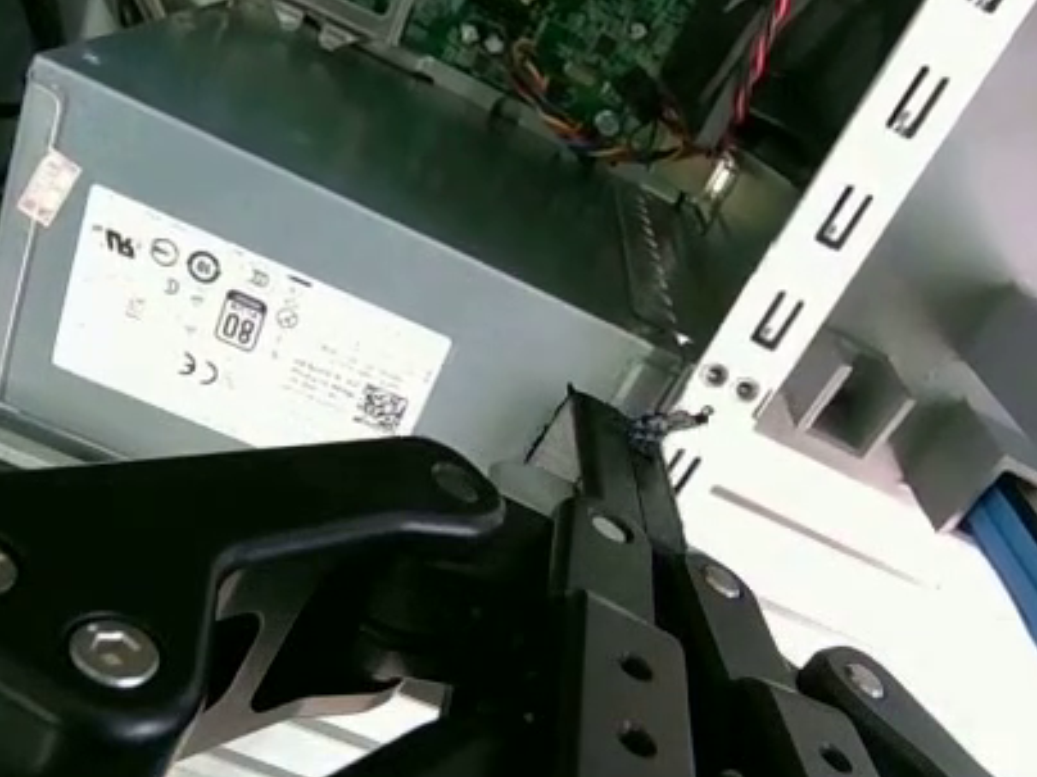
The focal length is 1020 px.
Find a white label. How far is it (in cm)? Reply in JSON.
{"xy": [183, 321], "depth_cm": 21.3}
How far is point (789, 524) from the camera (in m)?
0.417
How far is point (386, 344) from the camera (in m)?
0.214
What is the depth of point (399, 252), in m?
0.204
